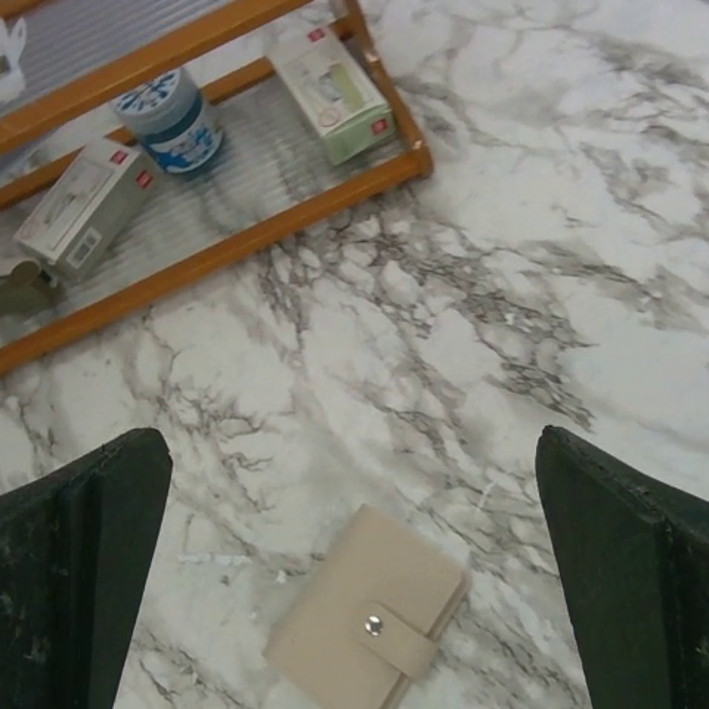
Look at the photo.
in this photo, which way does the card holder at column 352, row 643 have to slide to end up at the blue tin at column 166, row 111: right or left? left
Would the gripper be moving away from the small box at column 347, row 111 if it traveled left? Yes or no? No
I need the image direction: is the blue tin at column 166, row 111 up or down from the card holder at column 352, row 643 in this shot? up
If the gripper moves 100 mm straight forward, do its fingertips overshoot the position level with the small box at column 347, row 111? Yes or no? No
To head to the small box at column 347, row 111, should the card holder at column 352, row 643 move down or up in the image? up
